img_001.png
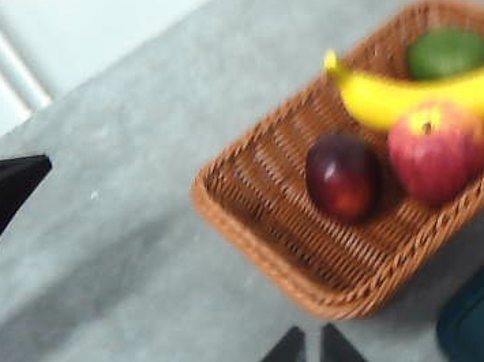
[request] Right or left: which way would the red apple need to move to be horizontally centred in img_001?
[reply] left
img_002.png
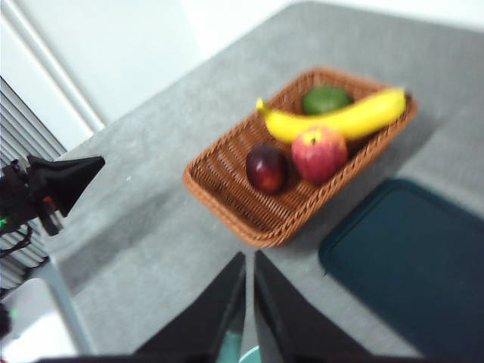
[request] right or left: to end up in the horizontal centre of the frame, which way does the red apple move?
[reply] left
